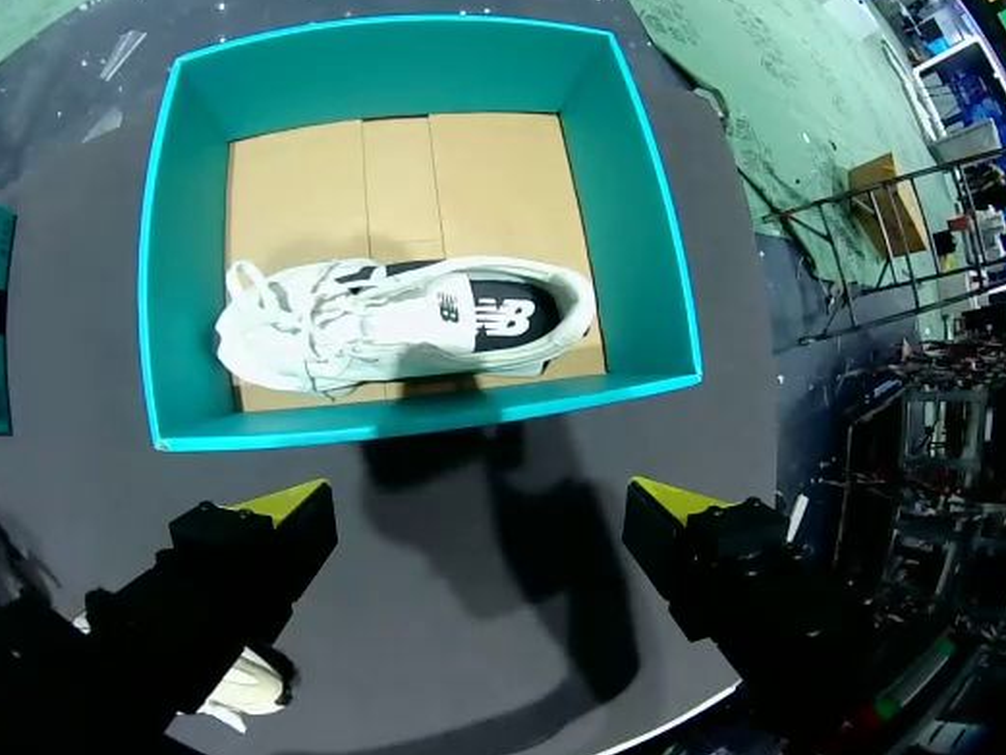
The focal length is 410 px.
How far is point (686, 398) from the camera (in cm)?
41.3
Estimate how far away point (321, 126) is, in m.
0.349
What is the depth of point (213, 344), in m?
0.292
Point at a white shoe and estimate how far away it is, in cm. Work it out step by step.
Position in the image: (404, 323)
Edge pixels: (404, 268), (406, 380)
Size in pixels = sqrt((406 - 404)^2 + (380 - 268)^2) = 112 px
Physical size ≈ 7.5 cm
Distance from the camera = focal length * physical size / size in pixels = 410 * 7.5 / 112 = 27.5 cm
